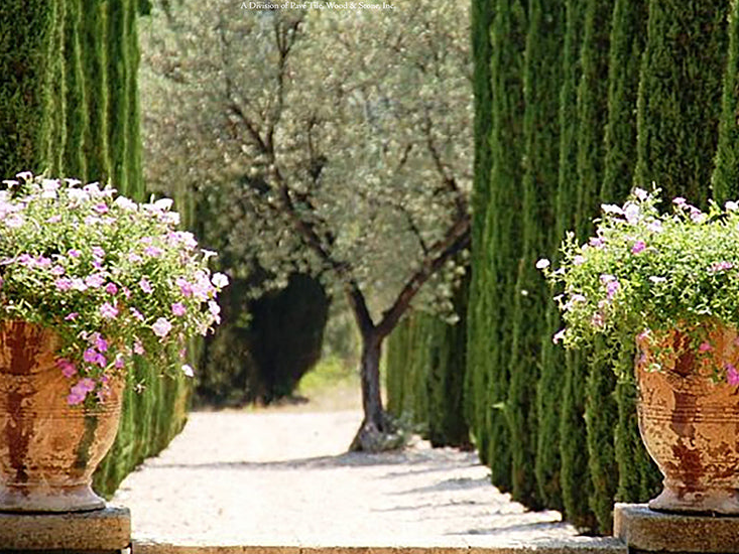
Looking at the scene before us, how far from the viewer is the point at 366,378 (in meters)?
33.6

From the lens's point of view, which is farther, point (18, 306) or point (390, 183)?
point (390, 183)

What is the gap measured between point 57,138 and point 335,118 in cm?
1452

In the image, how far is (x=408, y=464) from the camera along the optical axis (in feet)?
101

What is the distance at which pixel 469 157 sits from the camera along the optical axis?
32.0 meters

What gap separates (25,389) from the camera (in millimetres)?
12175

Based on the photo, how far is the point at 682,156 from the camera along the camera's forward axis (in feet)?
52.3

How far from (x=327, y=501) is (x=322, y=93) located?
30.4ft

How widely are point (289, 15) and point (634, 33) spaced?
45.4 feet

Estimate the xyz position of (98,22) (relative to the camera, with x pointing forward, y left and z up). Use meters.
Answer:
(20.60, 1.95, 1.83)

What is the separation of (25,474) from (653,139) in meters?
5.11

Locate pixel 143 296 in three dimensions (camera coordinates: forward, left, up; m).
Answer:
(12.44, 0.98, -0.09)

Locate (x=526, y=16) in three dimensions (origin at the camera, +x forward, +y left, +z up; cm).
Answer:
(2579, -142, 235)

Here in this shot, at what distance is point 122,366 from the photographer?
40.8 ft

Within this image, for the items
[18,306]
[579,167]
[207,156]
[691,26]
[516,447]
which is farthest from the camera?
[207,156]

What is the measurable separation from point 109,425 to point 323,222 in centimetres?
1992

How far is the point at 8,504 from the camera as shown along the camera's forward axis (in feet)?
40.4

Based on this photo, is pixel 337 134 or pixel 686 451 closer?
pixel 686 451

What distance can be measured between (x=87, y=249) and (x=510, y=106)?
13.5 m

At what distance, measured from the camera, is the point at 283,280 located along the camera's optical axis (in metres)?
34.1

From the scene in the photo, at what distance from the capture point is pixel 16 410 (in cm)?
1219

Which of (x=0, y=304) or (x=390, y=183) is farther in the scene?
(x=390, y=183)

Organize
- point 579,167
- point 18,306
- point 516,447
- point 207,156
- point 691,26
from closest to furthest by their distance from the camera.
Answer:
point 18,306, point 691,26, point 579,167, point 516,447, point 207,156
